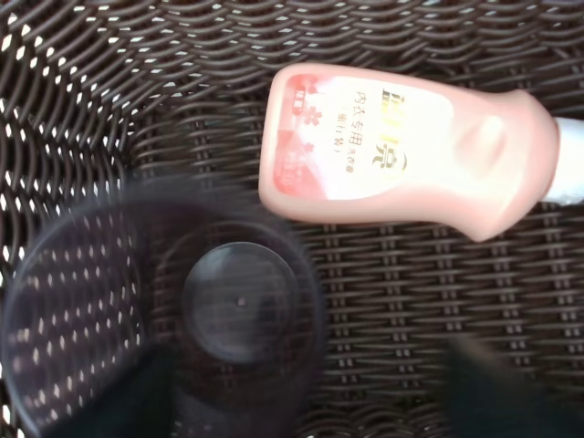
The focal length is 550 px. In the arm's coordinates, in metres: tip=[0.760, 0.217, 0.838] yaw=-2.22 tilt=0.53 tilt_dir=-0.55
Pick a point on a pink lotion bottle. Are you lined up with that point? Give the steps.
Pink lotion bottle: at (402, 161)
Where the gripper would land: (318, 330)
Error right in the image ≈ 0.027 m
Error up in the image ≈ 0.054 m
Image right, in the arm's axes = (cos(yaw), sin(yaw)) = (cos(-2.22), sin(-2.22)) = (-0.605, -0.797)
Image up, in the arm's axes = (-sin(yaw), cos(yaw)) = (0.797, -0.605)
Move = error right × image right + error up × image up = 0.027 × (-0.605, -0.797) + 0.054 × (0.797, -0.605) = (0.027, -0.054) m
Goal = tip + move = (0.760, 0.217) + (0.027, -0.054) = (0.787, 0.163) m
Length of the move = √(0.027² + (-0.054)²) = 0.060 m
Lined up (within 0.02 m)? 0.060 ≥ 0.02, so no
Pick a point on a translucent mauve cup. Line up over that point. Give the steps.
Translucent mauve cup: at (164, 310)
Where the gripper would land: (318, 330)
Error right in the image ≈ -0.060 m
Error up in the image ≈ 0.007 m
Image right, in the arm's axes = (cos(yaw), sin(yaw)) = (cos(-2.22), sin(-2.22)) = (-0.605, -0.797)
Image up, in the arm's axes = (-sin(yaw), cos(yaw)) = (0.797, -0.605)
Move = error right × image right + error up × image up = -0.060 × (-0.605, -0.797) + 0.007 × (0.797, -0.605) = (0.042, 0.044) m
Goal = tip + move = (0.760, 0.217) + (0.042, 0.044) = (0.802, 0.261) m
Length of the move = √(0.042² + 0.044²) = 0.061 m
Lined up to begin with (within 0.02 m)? 0.061 ≥ 0.02, so no
